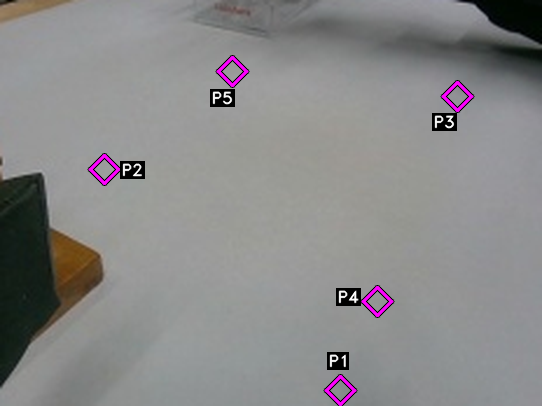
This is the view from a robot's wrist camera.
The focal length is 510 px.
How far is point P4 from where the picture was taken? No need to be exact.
Depth: 8 inches.
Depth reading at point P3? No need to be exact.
That's 15 inches.
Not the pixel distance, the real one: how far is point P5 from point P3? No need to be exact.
About 7 inches apart.
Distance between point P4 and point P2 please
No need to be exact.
Best guess: 6 inches.
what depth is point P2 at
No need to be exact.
Roughly 11 inches from the viewpoint.
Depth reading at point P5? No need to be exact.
Its depth is about 15 inches.
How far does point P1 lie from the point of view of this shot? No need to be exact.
Point P1 sits about 7 inches away.
